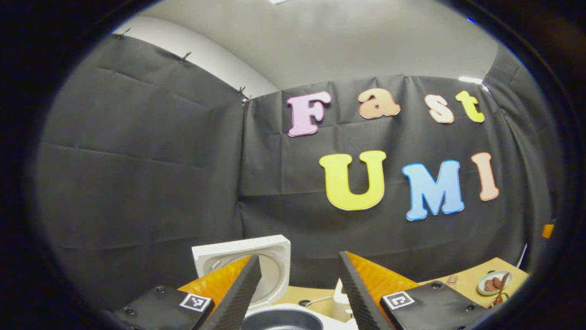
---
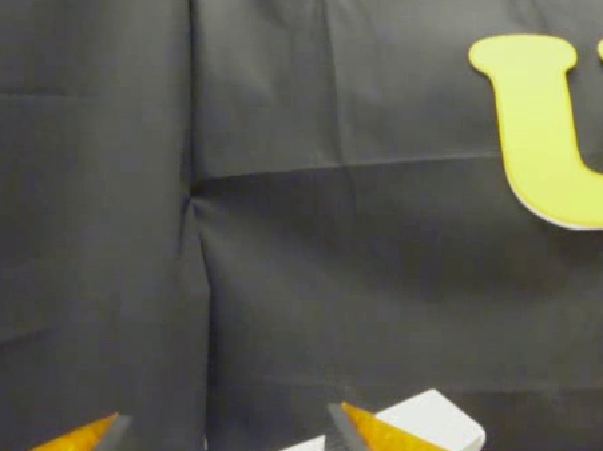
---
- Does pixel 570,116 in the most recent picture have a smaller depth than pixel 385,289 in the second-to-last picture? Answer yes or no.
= No
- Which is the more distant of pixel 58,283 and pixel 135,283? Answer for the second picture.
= pixel 135,283
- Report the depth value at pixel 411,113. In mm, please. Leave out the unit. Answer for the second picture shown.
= 651
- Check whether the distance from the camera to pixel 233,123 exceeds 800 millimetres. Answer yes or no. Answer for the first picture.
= Yes
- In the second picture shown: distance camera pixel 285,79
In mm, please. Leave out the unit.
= 744
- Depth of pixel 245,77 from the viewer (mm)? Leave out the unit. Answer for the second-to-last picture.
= 2326
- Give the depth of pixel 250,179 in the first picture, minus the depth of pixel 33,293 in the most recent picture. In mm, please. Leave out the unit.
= 579
